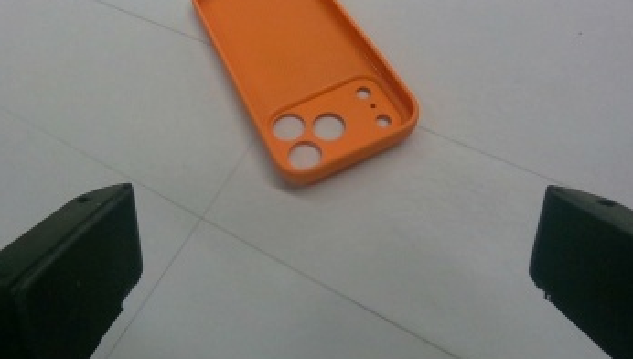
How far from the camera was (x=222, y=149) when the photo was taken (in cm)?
20.4

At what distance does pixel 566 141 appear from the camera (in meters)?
0.20

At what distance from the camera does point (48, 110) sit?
21.8 centimetres

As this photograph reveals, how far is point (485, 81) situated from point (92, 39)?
234mm

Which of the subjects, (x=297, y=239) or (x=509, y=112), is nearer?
(x=297, y=239)

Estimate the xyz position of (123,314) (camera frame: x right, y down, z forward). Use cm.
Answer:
(-8.5, 5.9, 17.1)

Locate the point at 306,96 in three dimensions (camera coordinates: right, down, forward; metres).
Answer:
(-0.006, -0.045, 0.214)

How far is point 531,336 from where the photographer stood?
16.3 cm

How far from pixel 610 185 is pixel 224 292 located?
183mm

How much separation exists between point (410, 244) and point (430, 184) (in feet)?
0.10

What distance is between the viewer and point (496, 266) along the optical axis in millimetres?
175

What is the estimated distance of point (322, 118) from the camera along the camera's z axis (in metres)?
0.21

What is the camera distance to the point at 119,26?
244mm

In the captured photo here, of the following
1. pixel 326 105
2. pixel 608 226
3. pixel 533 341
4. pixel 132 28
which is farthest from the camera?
pixel 132 28

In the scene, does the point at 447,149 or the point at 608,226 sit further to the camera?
the point at 447,149

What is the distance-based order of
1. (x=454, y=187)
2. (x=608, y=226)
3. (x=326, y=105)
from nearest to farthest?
(x=608, y=226)
(x=454, y=187)
(x=326, y=105)

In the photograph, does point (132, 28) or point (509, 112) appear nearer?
point (509, 112)

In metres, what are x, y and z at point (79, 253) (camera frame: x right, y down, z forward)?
(-0.041, 0.013, 0.067)

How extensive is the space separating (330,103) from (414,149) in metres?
0.05

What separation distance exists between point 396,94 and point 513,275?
10.2cm

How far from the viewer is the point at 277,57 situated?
0.743 feet

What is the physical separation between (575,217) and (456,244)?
0.10 m

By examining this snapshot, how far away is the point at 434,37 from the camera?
9.07 inches
